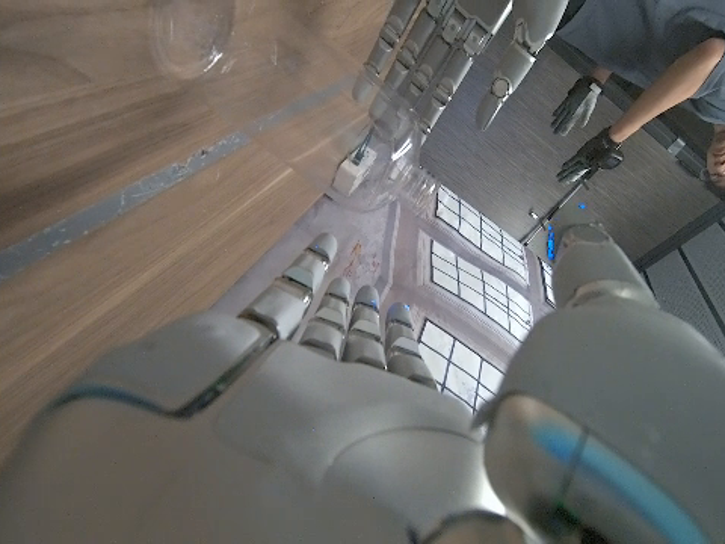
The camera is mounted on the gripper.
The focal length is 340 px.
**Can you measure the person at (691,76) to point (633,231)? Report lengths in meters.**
The distance is about 1.236 m.

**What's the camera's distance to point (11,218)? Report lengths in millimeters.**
It's about 177 mm away.

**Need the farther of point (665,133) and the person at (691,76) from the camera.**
Point (665,133) is deeper.

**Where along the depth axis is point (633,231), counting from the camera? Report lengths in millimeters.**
About 1853 mm.

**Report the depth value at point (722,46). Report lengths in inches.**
I'd say 32.5 in.

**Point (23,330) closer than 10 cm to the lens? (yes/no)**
No

